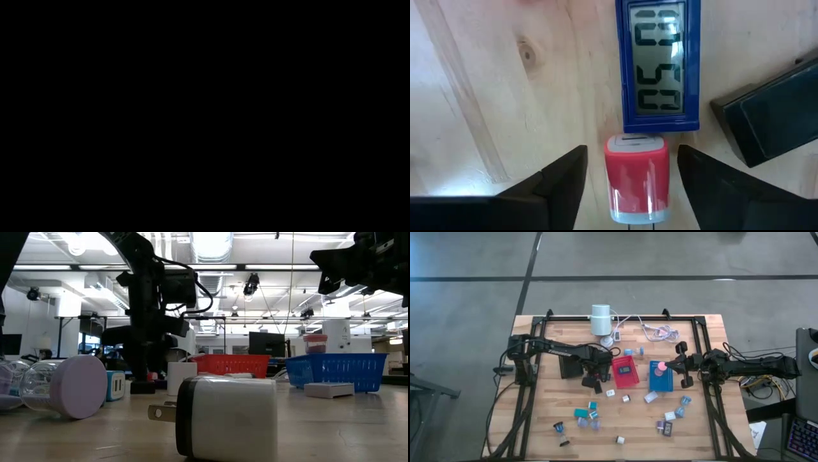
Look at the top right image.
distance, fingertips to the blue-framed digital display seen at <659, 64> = 0.05m.
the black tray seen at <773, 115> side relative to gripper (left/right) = Right.
